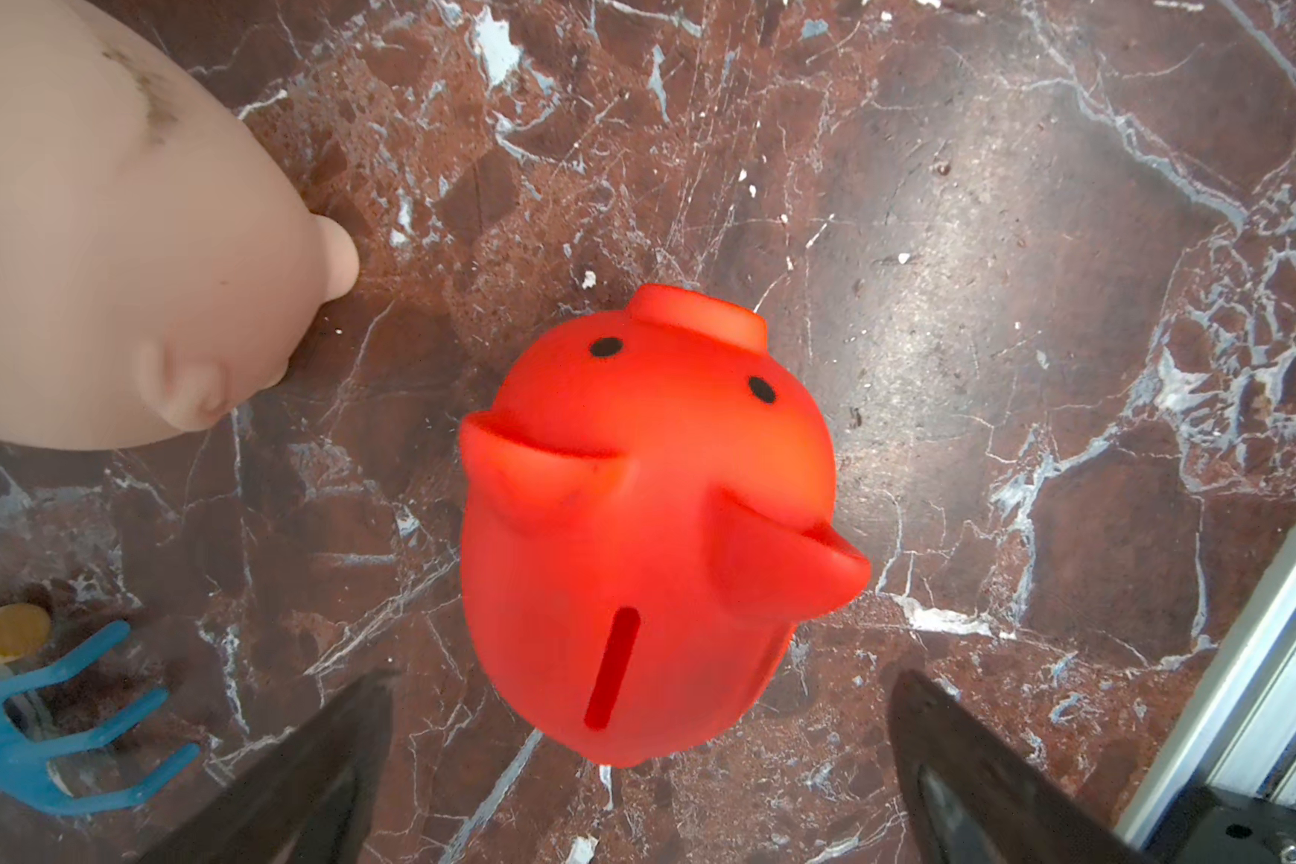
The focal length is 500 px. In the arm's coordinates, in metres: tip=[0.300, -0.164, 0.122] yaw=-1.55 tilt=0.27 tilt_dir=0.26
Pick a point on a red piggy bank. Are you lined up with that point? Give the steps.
Red piggy bank: pixel (644, 526)
Spot straight below the gripper: (656, 486)
Error right in the image ≈ 0.001 m
Error up in the image ≈ 0.027 m, ignoring height (the point only appears below the landing spot because of the viewpoint)
Image right, in the arm's axes = (cos(yaw), sin(yaw)) = (cos(-1.55), sin(-1.55)) = (0.021, -1.000)
Image up, in the arm's axes = (-sin(yaw), cos(yaw)) = (1.000, 0.021)
Move = error right × image right + error up × image up = 0.001 × (0.021, -1.000) + 0.027 × (1.000, 0.021) = (0.027, 0.000) m
Target = tip + move = (0.300, -0.164) + (0.027, 0.000) = (0.327, -0.164) m
Length of the move = √(0.027² + 0.000²) = 0.027 m
Lined up (within 0.02 m)? 0.027 ≥ 0.02, so no
